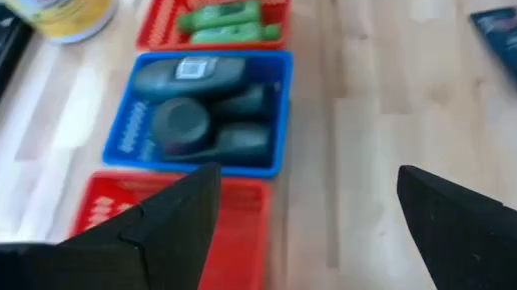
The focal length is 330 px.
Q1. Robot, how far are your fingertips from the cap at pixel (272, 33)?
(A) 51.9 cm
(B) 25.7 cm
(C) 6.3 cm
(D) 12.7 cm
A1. B

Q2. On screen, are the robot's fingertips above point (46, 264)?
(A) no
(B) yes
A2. B

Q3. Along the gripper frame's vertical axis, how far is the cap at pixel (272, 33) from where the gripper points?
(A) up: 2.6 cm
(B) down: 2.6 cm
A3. A

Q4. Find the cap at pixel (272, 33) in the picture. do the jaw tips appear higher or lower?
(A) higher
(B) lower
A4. B

